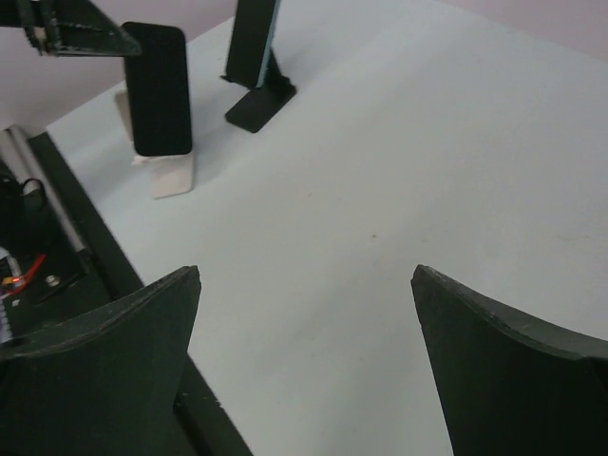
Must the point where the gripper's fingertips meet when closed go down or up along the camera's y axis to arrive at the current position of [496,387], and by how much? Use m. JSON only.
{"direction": "down", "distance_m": 0.019}

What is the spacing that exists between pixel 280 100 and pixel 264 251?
0.875 feet

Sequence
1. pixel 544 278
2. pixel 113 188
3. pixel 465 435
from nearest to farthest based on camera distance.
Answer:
pixel 465 435, pixel 544 278, pixel 113 188

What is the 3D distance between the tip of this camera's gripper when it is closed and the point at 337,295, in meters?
0.270

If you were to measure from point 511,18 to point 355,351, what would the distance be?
0.589 m

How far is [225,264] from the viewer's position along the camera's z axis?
17.96 inches

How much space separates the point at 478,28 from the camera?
0.610 meters

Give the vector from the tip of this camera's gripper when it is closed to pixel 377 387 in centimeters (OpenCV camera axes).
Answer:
(6.8, 13.4, 20.8)

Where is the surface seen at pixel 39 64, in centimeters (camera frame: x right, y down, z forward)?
(-47.2, -29.3, 64.5)

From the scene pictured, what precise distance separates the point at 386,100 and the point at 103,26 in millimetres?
375

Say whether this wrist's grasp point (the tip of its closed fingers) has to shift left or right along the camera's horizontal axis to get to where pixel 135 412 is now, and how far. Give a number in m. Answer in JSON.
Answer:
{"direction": "left", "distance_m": 0.043}

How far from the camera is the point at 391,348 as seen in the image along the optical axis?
373 millimetres

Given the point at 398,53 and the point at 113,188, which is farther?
the point at 398,53

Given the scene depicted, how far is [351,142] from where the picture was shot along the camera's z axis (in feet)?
1.724

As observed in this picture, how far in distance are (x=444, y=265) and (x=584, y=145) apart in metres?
0.249

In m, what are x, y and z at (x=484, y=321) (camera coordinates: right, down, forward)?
(0.043, 0.022, 0.089)

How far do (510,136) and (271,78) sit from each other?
362 millimetres

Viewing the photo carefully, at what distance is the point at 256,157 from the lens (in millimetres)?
541

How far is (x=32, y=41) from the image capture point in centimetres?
34.4

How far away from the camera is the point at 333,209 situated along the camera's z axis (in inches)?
18.59

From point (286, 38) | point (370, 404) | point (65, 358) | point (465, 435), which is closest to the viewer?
point (65, 358)

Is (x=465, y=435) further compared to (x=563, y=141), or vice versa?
(x=563, y=141)

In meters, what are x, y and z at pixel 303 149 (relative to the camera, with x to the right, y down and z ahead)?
(-0.007, -0.117, 0.533)

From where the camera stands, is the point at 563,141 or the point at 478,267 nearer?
the point at 478,267

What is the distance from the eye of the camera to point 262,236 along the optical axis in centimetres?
46.9

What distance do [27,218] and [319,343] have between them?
392mm

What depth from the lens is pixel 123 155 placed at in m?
0.590
